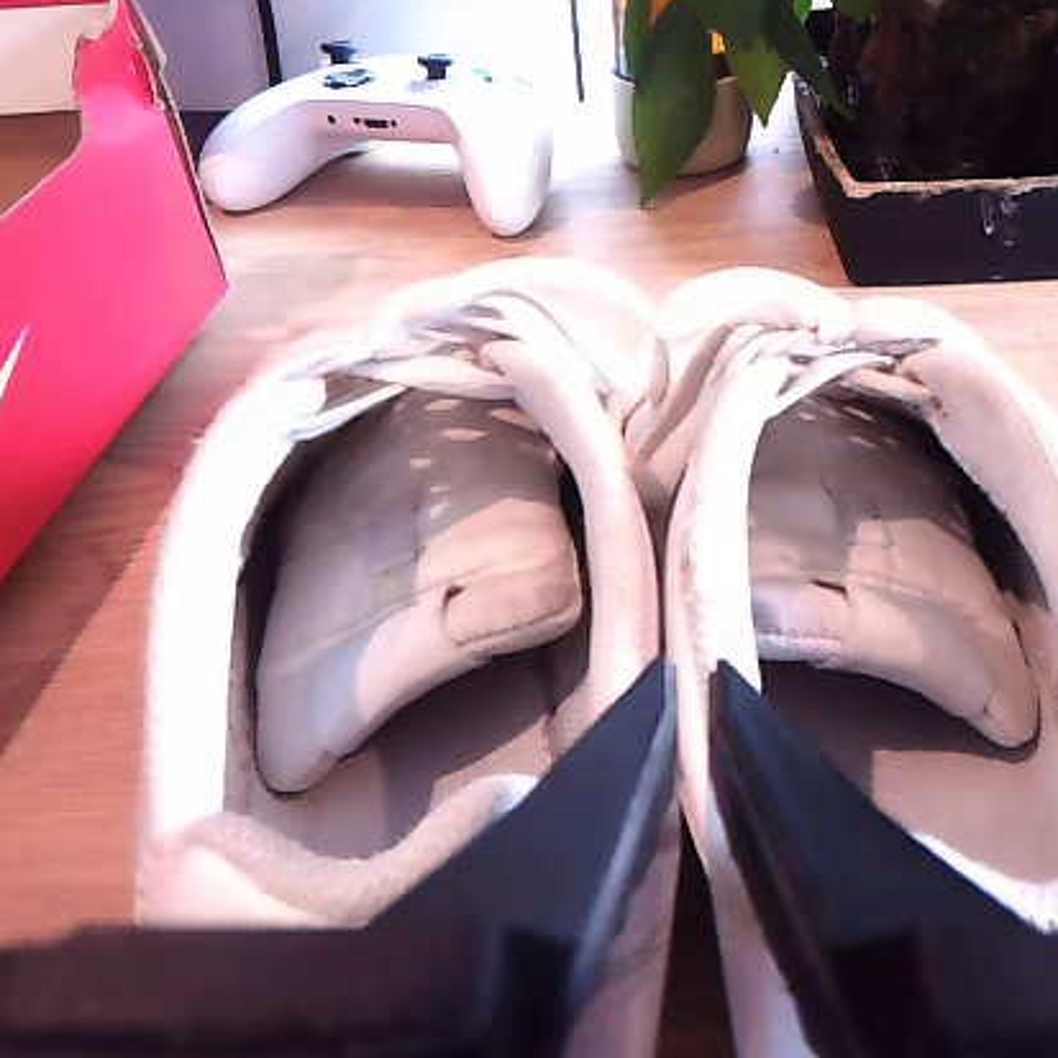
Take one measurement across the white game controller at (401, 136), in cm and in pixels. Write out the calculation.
Real size ~ 14.5 cm
Edge pixels: (223, 121), (549, 149)
Size in pixels = sqrt((549 - 223)**2 + (149 - 121)**2) = 327 px
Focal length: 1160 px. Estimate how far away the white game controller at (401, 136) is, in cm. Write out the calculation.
Depth = focal length * real size / size in pixels = 1160 * 14.5 / 327 = 51.4 cm
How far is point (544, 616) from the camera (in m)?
0.180
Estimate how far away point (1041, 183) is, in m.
0.399
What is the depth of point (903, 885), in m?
0.084
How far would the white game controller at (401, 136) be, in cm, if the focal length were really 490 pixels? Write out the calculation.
Depth = focal length * real size / size in pixels = 490 * 14.5 / 327 = 21.7 cm
